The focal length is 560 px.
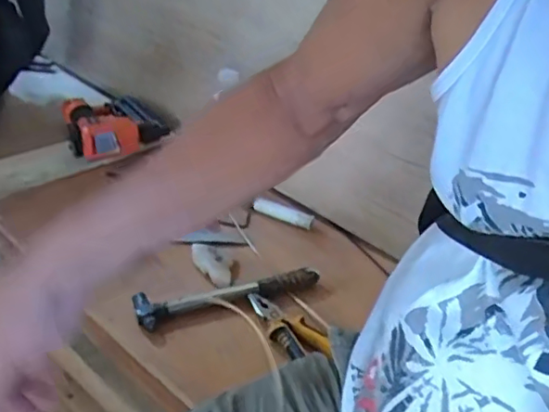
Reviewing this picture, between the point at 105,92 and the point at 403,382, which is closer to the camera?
the point at 403,382

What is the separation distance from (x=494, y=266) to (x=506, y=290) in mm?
24

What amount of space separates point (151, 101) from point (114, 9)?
0.190 meters

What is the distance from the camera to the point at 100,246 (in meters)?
0.395

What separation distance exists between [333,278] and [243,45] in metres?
0.482

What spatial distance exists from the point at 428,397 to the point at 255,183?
210 millimetres

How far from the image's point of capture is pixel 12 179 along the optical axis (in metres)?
0.843

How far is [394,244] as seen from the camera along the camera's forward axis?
870mm

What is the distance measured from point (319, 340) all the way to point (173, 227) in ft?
0.922

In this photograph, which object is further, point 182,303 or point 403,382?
point 182,303

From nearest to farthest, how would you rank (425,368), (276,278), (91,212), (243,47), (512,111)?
(512,111) < (425,368) < (91,212) < (276,278) < (243,47)

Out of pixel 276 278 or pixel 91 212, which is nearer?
pixel 91 212

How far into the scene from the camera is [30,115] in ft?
3.421

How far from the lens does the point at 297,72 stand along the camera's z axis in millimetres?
415

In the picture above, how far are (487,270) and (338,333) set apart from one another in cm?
17.5

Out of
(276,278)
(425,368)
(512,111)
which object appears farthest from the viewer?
(276,278)

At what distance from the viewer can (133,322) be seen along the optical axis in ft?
2.147

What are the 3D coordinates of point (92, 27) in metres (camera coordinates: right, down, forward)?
(-0.344, -0.337, 1.062)

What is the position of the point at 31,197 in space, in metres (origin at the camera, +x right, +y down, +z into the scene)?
(-0.356, -0.013, 0.828)

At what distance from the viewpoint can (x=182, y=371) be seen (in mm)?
607

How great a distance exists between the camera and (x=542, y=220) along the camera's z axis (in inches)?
8.64

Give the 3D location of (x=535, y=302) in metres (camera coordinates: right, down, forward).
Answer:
(0.115, 0.043, 0.247)

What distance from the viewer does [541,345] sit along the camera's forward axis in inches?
9.73
